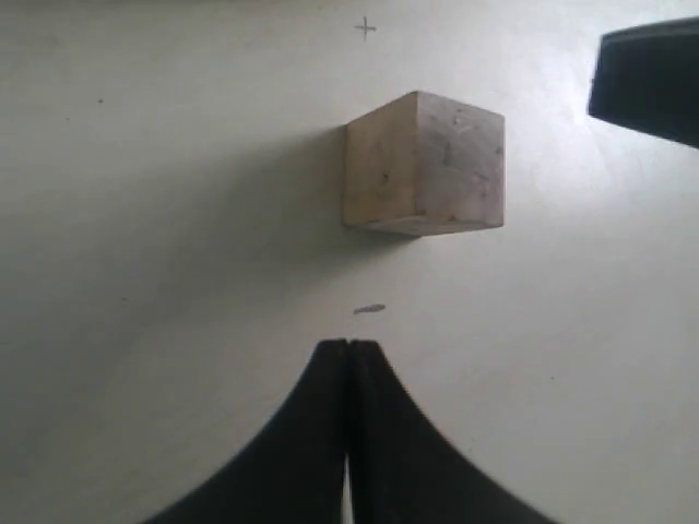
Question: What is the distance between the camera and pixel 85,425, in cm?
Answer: 14.2 centimeters.

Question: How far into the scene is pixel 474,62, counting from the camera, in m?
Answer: 0.230 meters.

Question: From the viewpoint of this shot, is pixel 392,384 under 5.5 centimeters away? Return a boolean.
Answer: False

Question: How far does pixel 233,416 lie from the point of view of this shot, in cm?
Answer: 16.4 centimeters.

